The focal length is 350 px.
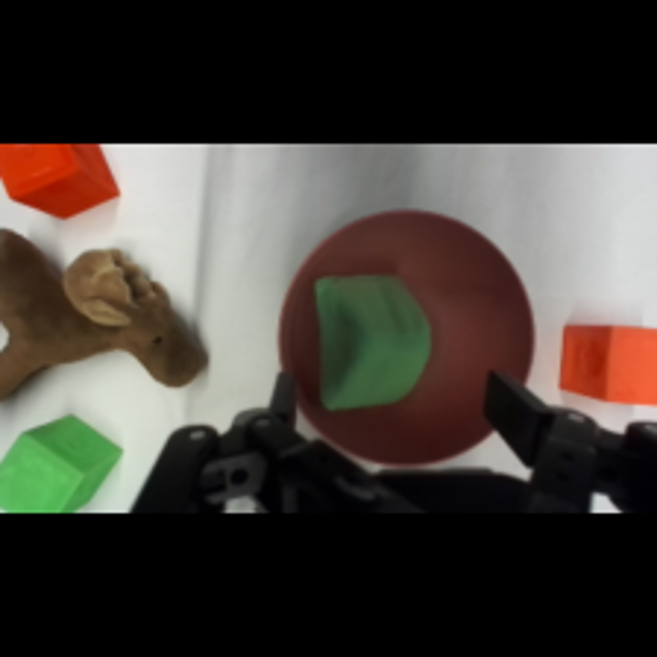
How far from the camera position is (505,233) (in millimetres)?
304

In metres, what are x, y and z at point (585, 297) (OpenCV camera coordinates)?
(0.219, -0.030, 0.304)

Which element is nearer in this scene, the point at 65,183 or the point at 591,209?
the point at 65,183

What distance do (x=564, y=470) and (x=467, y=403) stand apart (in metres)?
0.204

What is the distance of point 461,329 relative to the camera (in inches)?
11.61

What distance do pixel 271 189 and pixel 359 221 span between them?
0.350 ft

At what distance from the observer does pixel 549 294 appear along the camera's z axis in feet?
0.999

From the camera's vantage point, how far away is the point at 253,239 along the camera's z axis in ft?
1.003

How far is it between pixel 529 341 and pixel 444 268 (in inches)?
3.21

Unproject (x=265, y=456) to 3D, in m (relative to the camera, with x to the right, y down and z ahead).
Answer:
(-0.018, 0.034, 0.098)

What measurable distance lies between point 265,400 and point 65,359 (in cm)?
15.4

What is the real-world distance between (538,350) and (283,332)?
0.221 m

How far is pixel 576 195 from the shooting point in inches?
11.90

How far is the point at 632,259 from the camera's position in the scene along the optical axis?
0.303 m

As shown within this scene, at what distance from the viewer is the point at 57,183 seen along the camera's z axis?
25.9 cm

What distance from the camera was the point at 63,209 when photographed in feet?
0.957

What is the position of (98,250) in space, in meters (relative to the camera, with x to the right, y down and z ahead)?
(-0.174, -0.062, 0.267)

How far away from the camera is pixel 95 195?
0.954ft

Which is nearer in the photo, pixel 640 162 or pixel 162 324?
pixel 162 324

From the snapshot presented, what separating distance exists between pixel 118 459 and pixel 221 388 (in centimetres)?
11.0
